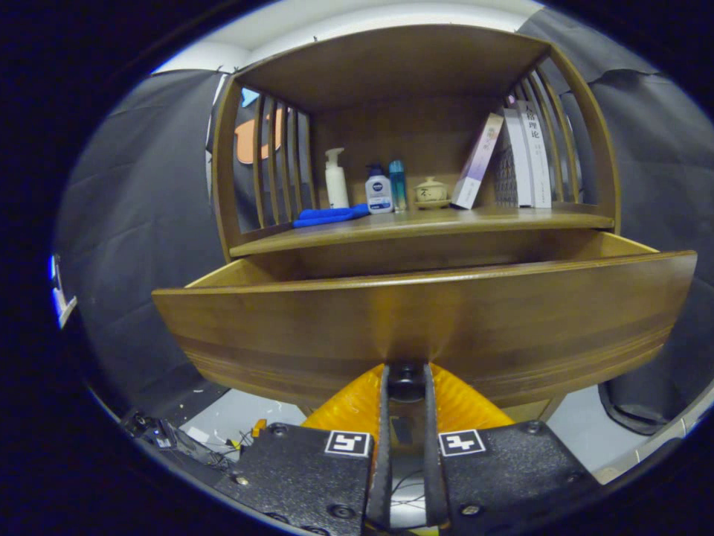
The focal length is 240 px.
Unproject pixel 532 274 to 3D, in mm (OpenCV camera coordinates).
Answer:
(87, 3, 96)

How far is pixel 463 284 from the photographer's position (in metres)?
0.108

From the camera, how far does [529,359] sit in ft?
0.369

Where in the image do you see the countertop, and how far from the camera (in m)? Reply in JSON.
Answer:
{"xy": [423, 223], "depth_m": 0.249}

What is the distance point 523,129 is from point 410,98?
326 millimetres

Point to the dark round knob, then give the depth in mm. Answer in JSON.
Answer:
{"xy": [407, 374], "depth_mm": 118}

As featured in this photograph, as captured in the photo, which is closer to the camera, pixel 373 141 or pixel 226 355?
pixel 226 355

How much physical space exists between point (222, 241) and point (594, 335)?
44.9cm

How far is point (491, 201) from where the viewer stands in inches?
19.35

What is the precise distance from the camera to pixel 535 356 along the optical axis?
111 millimetres

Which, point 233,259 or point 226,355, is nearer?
point 226,355

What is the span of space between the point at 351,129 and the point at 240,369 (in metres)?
0.638

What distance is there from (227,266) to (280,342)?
0.209 m

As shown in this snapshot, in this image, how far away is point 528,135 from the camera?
0.290 metres

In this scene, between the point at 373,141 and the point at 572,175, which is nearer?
the point at 572,175

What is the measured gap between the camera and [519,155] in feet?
1.051

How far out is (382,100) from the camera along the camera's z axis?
0.483m

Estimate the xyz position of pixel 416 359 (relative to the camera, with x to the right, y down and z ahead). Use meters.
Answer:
(0.034, 0.063, 0.131)

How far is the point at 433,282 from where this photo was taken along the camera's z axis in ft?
0.367

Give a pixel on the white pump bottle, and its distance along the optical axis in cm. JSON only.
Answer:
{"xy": [335, 179], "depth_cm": 52.1}
